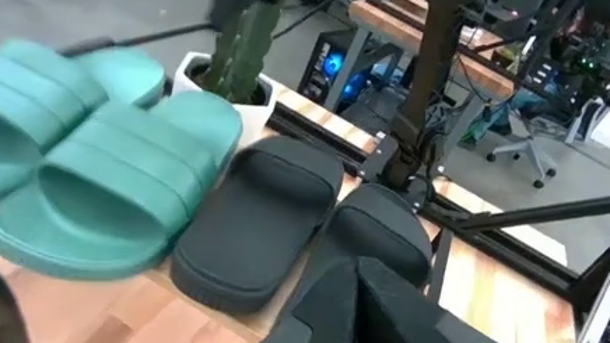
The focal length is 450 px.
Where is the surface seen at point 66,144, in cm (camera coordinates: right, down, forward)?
(-15.7, -1.7, 30.3)

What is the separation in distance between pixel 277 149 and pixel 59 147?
0.573 ft

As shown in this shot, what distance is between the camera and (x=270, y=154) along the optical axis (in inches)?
15.69

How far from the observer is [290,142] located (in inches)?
16.80

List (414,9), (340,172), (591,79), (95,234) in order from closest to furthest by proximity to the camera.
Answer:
(95,234) < (340,172) < (591,79) < (414,9)

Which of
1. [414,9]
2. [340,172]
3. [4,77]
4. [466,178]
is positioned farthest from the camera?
[466,178]

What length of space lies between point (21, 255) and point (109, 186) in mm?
64

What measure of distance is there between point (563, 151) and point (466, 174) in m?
1.736

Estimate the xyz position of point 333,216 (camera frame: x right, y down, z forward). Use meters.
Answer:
(0.024, 0.037, 0.369)

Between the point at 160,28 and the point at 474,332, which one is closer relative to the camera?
the point at 474,332

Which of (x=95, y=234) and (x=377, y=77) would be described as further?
(x=377, y=77)

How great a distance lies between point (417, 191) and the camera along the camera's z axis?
2.629 ft

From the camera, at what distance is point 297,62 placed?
338.4 centimetres

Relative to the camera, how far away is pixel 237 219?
347 mm

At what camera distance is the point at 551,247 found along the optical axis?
87.9 cm

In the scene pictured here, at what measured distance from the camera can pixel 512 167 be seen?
3.365 m

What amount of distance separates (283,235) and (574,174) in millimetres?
4099

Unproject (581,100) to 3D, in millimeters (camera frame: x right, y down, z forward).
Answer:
(1184, -305, 1917)

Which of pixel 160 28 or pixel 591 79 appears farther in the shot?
pixel 160 28

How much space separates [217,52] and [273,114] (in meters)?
0.305

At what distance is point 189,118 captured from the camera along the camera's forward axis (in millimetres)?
393

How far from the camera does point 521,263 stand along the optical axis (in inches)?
30.45

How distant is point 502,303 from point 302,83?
2409 mm
